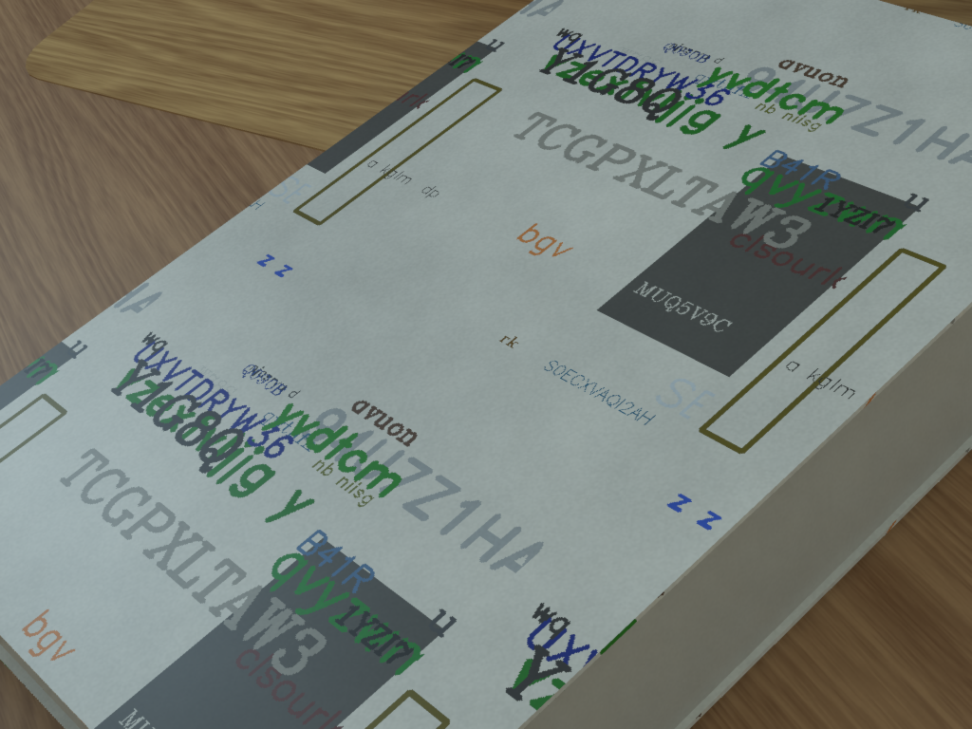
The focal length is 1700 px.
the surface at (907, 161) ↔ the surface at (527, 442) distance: 9.8cm
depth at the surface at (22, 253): 46.2cm
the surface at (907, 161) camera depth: 33.4cm
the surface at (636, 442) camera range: 29.7cm
